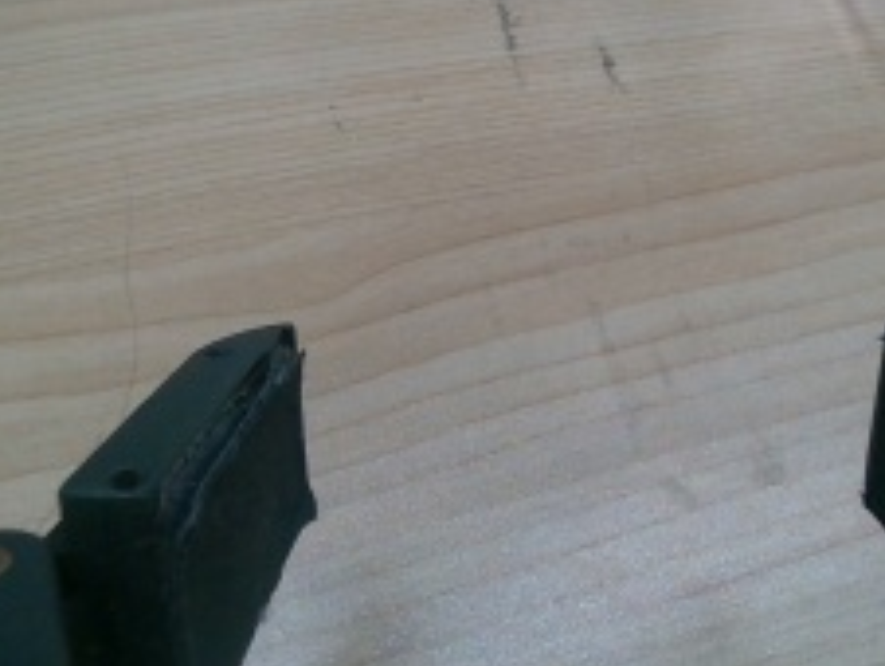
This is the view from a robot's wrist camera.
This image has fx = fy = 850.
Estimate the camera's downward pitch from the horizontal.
59°
